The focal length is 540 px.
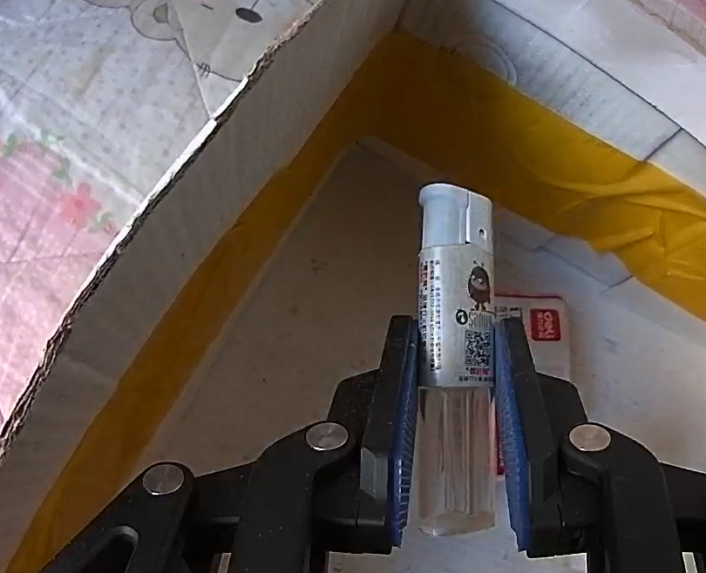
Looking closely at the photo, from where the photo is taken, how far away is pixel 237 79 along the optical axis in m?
0.220

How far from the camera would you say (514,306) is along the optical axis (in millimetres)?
195

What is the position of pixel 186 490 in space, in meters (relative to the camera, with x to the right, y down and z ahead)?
(-0.026, 0.031, 0.075)

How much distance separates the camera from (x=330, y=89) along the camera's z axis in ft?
0.426

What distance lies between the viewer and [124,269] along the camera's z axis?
73mm

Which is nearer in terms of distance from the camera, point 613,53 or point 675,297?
point 613,53

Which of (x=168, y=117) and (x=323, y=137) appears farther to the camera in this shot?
(x=168, y=117)

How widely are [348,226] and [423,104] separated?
0.056m

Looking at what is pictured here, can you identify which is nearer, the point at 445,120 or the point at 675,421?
the point at 445,120

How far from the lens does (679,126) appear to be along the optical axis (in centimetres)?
12.7

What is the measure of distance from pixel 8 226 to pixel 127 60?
0.297ft

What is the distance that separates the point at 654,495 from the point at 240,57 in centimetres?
22.8

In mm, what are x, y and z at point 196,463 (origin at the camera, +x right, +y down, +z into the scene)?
(-55, 62, 175)

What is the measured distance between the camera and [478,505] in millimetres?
119

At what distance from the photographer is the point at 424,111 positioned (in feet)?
0.582

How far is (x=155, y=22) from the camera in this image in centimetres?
22.0

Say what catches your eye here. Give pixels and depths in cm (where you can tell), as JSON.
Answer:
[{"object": "open cardboard box", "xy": [678, 130], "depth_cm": 12.8}, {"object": "red-and-white packet", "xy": [537, 327]}, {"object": "small clear spray bottle", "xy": [456, 315]}]

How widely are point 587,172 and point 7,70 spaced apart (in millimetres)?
253
